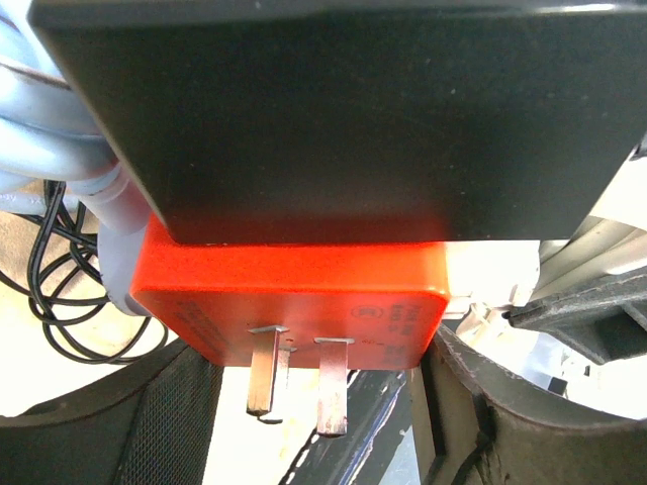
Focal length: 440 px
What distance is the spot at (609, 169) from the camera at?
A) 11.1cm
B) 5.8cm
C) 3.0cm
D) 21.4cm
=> B
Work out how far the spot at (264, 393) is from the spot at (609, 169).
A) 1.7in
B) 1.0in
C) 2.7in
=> C
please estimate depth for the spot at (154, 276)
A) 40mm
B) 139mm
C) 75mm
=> C
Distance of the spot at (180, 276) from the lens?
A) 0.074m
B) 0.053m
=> A
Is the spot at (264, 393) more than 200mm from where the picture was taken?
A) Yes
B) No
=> B
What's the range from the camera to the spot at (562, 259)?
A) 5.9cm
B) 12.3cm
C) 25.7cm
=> B
